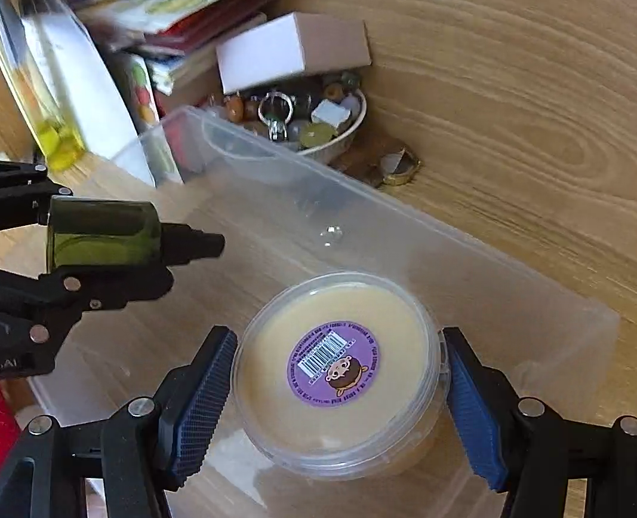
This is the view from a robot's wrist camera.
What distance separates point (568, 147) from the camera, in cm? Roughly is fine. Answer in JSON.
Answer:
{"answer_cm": 18}
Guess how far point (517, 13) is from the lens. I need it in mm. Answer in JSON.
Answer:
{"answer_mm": 146}
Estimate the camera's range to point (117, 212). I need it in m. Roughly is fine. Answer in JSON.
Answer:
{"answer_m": 0.15}
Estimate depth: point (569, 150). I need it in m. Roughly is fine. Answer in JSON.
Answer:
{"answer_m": 0.18}
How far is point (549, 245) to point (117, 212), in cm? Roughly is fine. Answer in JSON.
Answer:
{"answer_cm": 26}
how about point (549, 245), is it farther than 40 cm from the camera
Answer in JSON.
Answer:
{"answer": false}
